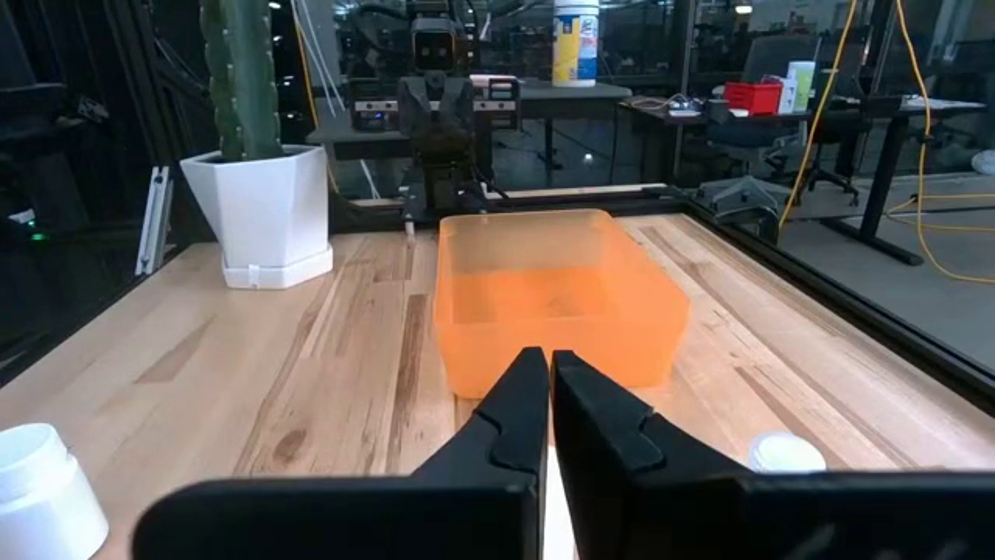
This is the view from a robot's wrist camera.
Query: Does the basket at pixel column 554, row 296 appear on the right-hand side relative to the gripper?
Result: Yes
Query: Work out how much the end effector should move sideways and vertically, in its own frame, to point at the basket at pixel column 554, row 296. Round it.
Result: Right 0.04m and down 0.14m
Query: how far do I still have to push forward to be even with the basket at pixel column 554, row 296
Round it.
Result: 0.39m
